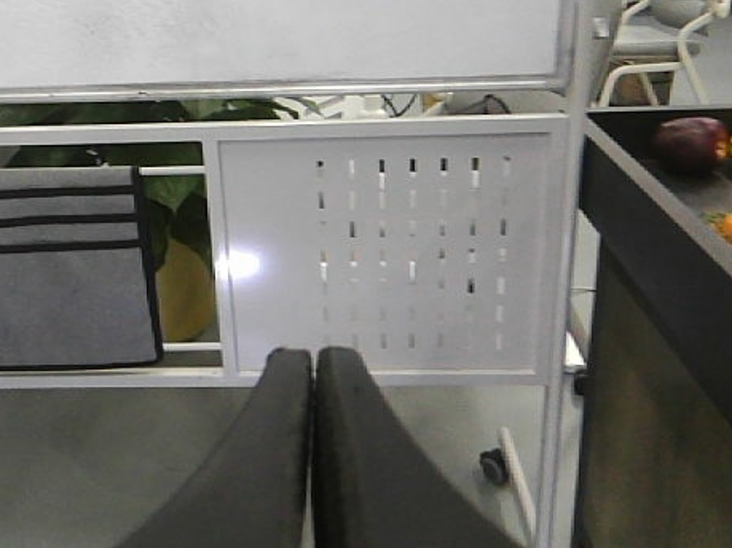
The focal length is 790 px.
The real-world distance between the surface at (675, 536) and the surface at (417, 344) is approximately 15 inches.
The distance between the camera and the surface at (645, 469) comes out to 39 inches.
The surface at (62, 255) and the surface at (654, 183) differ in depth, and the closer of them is the surface at (654, 183).
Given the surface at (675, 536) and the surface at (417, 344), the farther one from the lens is the surface at (417, 344).
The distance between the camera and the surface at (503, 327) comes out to 44 inches.
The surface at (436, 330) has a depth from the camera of 44 inches.
